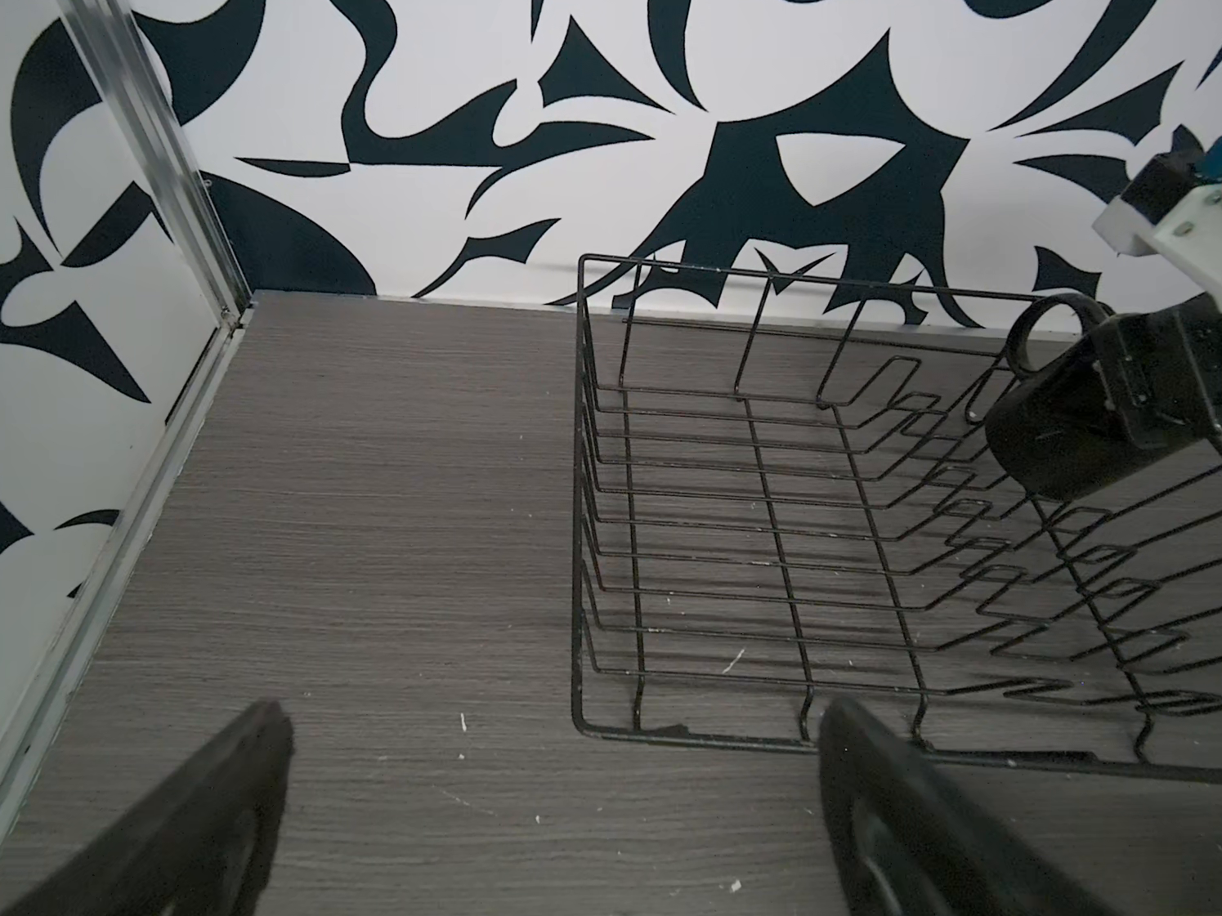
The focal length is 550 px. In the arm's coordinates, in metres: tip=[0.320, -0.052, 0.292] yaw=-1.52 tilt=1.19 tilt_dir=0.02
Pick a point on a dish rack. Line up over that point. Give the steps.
Dish rack: at (814, 551)
Where the gripper would land: (512, 870)
Error right in the image ≈ 0.231 m
Error up in the image ≈ 0.188 m
Image right, in the arm's axes = (cos(yaw), sin(yaw)) = (cos(-1.52), sin(-1.52)) = (0.051, -0.999)
Image up, in the arm's axes = (-sin(yaw), cos(yaw)) = (0.999, 0.051)
Move = error right × image right + error up × image up = 0.231 × (0.051, -0.999) + 0.188 × (0.999, 0.051) = (0.200, -0.221) m
Goal = tip + move = (0.320, -0.052) + (0.200, -0.221) = (0.520, -0.273) m
Distance to move = √(0.200² + (-0.221)²) = 0.298 m
Lined up before the move (within 0.02 m)? 0.298 ≥ 0.02, so no
